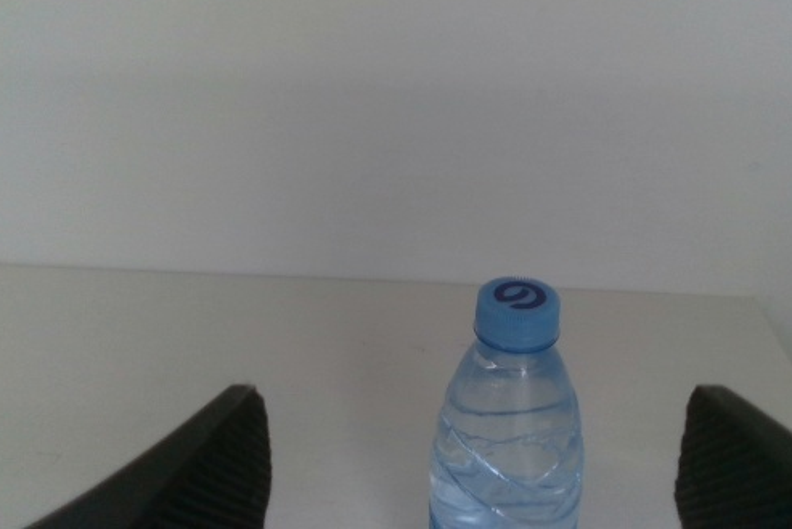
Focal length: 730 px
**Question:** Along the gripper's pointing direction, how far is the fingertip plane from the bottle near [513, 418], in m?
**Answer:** Around 0.125 m.

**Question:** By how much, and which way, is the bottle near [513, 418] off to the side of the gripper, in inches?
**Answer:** 0.8 in right.

